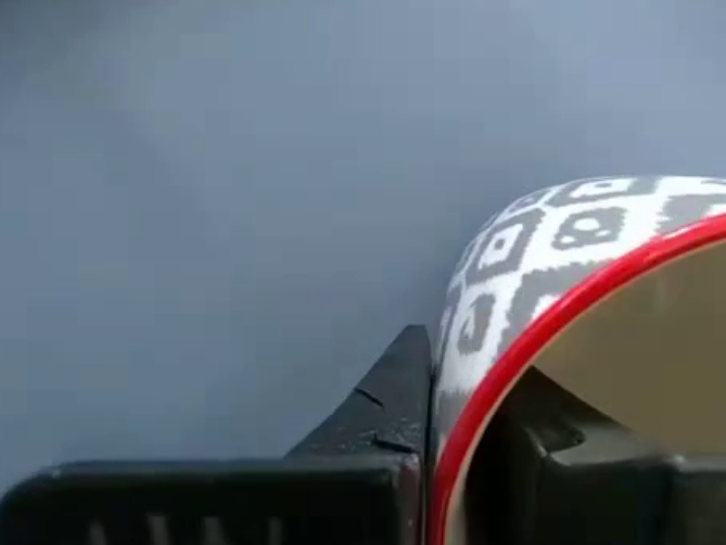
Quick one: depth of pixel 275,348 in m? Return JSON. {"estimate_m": 0.196}
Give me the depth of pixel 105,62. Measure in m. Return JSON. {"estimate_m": 0.222}
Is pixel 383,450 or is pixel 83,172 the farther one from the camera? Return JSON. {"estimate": "pixel 83,172"}
